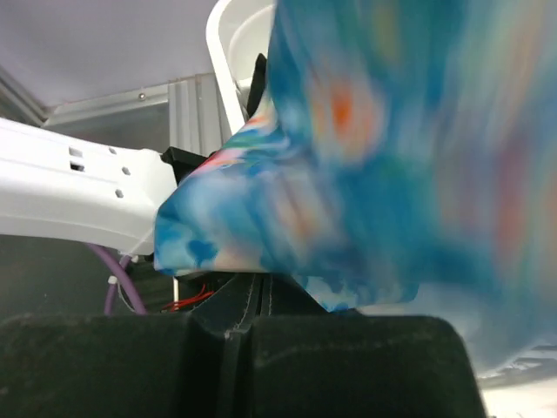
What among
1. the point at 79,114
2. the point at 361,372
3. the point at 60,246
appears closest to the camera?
the point at 361,372

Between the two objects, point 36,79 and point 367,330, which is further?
point 36,79

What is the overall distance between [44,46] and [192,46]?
0.183 m

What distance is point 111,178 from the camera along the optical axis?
8.08 inches

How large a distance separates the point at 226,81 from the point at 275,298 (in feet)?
0.735

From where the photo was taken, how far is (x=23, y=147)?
0.174 meters

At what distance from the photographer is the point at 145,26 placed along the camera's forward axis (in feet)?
1.394

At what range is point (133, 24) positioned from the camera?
420 mm

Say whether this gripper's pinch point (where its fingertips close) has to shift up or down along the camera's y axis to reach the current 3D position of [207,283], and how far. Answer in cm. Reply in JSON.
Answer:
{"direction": "down", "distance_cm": 5.7}

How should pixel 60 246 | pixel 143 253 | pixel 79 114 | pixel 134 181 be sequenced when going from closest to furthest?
1. pixel 134 181
2. pixel 143 253
3. pixel 60 246
4. pixel 79 114

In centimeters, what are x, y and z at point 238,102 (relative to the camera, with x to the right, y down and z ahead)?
(-3.3, -8.4, 26.4)

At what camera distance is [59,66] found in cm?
45.5

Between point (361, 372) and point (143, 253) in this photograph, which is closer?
point (361, 372)

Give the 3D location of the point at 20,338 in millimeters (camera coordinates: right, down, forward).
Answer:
(-26, 12, 33)

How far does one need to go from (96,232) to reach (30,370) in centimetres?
20.5

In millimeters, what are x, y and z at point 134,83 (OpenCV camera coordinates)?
(-215, -187, 498)

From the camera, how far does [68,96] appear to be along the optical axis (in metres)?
0.497

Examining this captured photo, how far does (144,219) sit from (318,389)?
209 millimetres

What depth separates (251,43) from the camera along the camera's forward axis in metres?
0.359

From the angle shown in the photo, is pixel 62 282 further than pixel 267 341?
Yes

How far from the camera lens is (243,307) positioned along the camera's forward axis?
3.30 inches

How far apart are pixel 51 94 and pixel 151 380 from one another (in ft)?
1.929

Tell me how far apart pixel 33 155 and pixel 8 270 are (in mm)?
310

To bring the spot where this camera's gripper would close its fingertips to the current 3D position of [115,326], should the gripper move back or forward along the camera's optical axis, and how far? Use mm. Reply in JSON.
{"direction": "back", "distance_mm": 115}

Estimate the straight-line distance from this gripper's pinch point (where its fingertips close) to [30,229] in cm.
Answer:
14.4

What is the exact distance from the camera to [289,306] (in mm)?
84

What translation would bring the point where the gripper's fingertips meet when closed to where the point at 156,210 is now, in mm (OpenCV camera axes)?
(-74, -20, 71)
